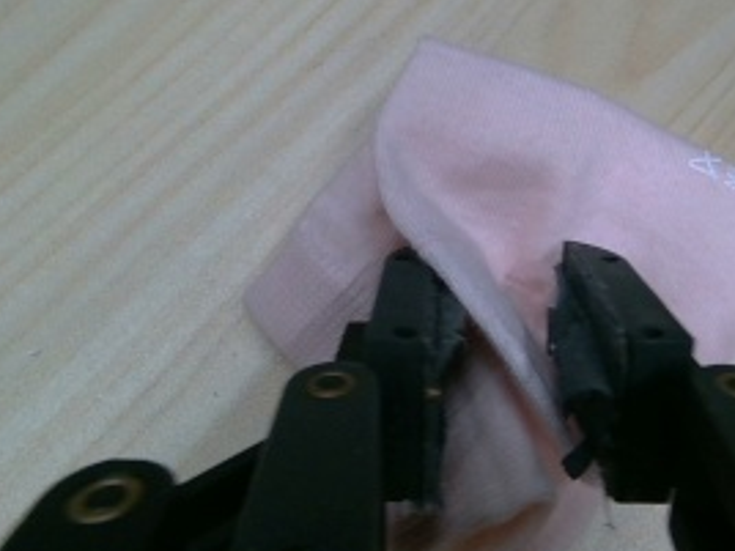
The distance from the camera to point column 407, row 376 is 0.07 meters.
The camera's distance to point column 604, row 231 comes out to 0.10 meters.
Between point column 349, row 374 and point column 360, row 130, the one lying at greater depth is point column 360, row 130.
The camera sees point column 344, row 64 at a depth of 0.14 meters.
